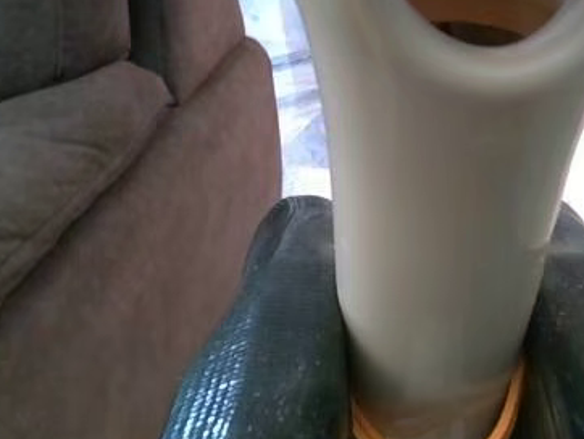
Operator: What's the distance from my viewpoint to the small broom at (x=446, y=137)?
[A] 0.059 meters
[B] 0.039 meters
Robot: A
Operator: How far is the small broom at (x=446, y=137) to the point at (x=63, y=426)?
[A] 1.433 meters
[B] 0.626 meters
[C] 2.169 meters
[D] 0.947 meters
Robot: B
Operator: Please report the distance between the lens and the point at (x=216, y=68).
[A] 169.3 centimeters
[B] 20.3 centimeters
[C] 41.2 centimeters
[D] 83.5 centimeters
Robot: D
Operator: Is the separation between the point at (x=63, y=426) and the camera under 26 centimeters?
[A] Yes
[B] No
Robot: B
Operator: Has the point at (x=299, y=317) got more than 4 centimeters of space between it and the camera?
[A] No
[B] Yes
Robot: B
